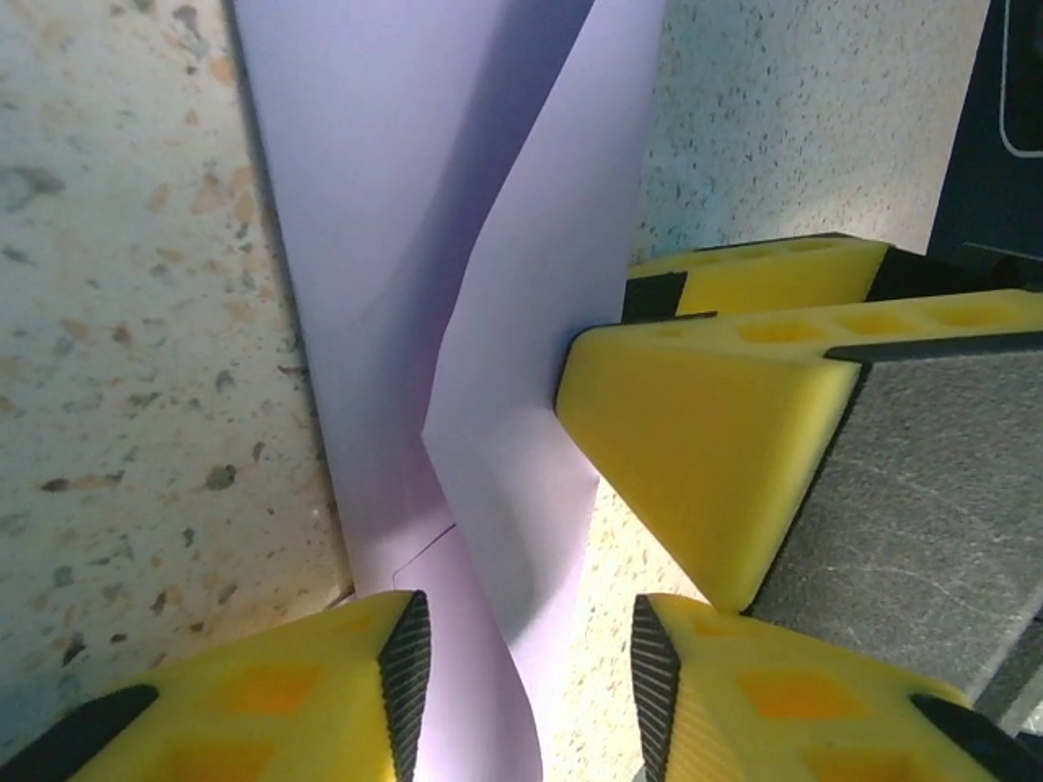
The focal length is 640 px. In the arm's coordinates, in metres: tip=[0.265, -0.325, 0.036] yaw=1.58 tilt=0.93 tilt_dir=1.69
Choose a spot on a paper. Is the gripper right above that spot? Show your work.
Paper: pixel (400, 106)
Going straight down, the gripper lands at: (419, 562)
Offset right in the image ≈ 0.003 m
Offset up in the image ≈ 0.070 m
Image right, in the arm's axes = (cos(yaw), sin(yaw)) = (cos(1.58), sin(1.58)) = (-0.009, 1.000)
Image up, in the arm's axes = (-sin(yaw), cos(yaw)) = (-1.000, -0.009)
Move = offset right * image right + offset up * image up = 0.003 * (-0.009, 1.000) + 0.070 * (-1.000, -0.009) = (-0.070, 0.002) m
Target = tip + move = (0.265, -0.325) + (-0.070, 0.002) = (0.195, -0.323) m
Distance to move = sqrt((-0.070)^2 + 0.002^2) = 0.070 m
Lined up (within 0.02 m)? 0.070 >= 0.02, so no
